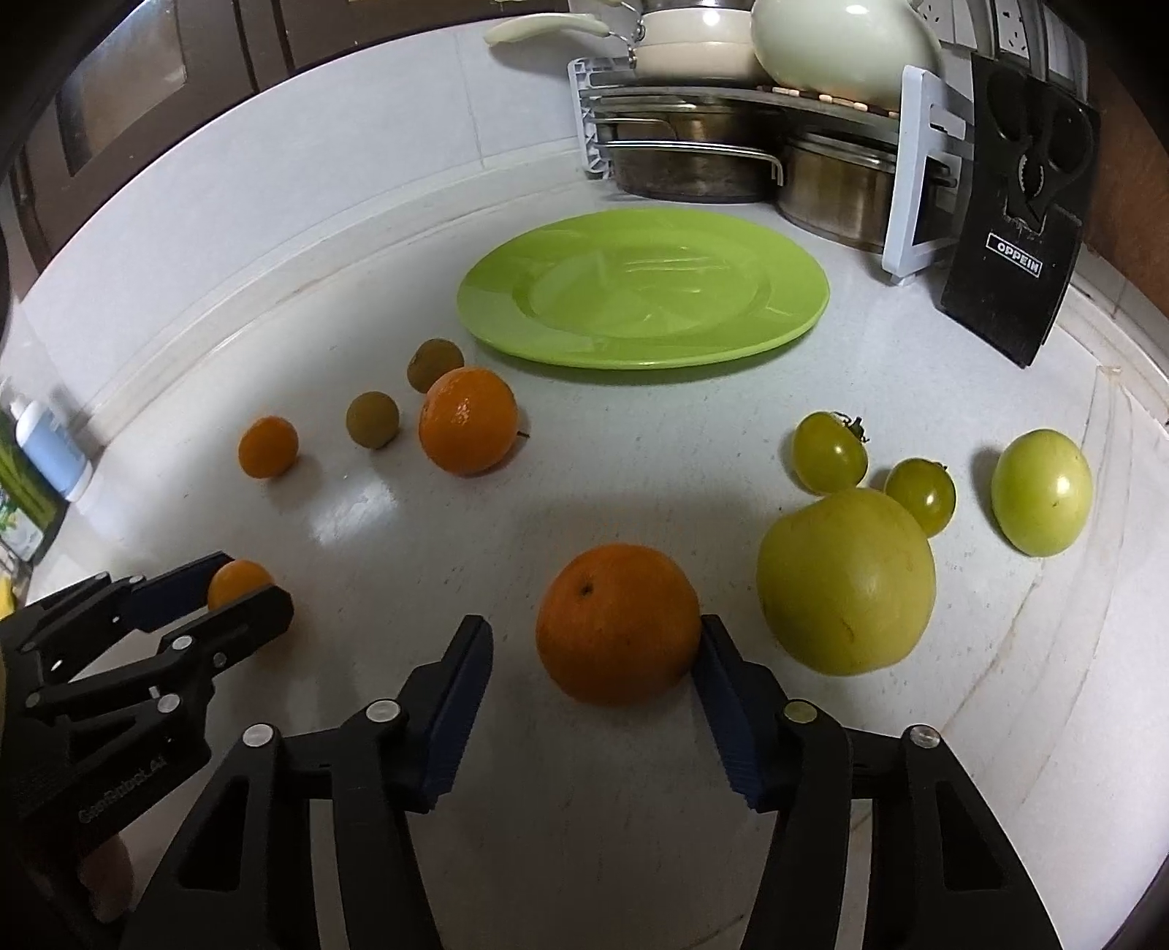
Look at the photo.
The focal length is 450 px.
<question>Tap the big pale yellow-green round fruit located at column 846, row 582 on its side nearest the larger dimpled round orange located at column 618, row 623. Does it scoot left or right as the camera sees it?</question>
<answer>Right</answer>
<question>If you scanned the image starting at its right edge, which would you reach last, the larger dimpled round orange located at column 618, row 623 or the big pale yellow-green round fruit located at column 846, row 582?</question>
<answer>The larger dimpled round orange</answer>
